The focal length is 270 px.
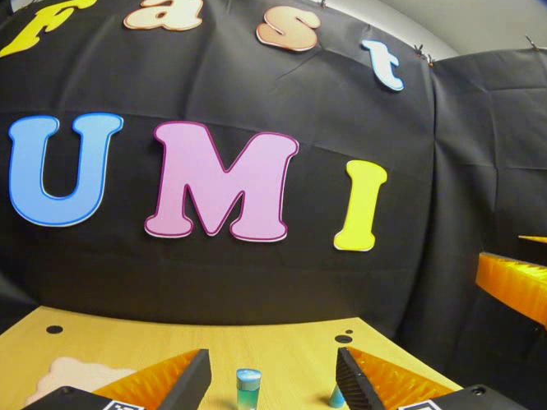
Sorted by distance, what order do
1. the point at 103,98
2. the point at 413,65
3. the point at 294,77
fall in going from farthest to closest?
the point at 413,65, the point at 294,77, the point at 103,98

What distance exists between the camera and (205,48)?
59.0 centimetres

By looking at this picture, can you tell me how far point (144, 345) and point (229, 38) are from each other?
3.112 feet

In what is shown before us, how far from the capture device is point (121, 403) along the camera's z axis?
2.22 inches

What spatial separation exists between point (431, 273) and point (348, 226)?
427 millimetres

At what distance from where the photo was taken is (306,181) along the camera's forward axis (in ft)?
2.29

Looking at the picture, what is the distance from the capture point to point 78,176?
1.611 feet

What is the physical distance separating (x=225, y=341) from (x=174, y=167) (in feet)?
1.66

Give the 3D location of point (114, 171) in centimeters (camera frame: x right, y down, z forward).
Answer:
(-36.6, -9.8, 53.4)

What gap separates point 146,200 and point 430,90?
3.898ft

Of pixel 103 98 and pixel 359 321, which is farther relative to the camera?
pixel 359 321

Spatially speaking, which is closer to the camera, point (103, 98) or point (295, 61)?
point (103, 98)

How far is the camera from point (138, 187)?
22.03 inches

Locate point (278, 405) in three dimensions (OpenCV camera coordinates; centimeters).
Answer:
(0.6, 42.0, 36.0)

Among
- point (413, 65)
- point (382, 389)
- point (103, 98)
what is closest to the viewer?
point (382, 389)

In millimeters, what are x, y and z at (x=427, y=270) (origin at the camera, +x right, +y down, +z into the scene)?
(573, 265, 844)

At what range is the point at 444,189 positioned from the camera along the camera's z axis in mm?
854

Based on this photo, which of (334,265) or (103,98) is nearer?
(103,98)

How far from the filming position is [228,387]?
40.6 centimetres

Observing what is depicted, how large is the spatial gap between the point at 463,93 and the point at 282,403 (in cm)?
134.3

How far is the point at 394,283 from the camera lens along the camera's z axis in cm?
82.6

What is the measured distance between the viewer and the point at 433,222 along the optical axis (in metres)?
0.86

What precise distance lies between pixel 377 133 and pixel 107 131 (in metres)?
0.77
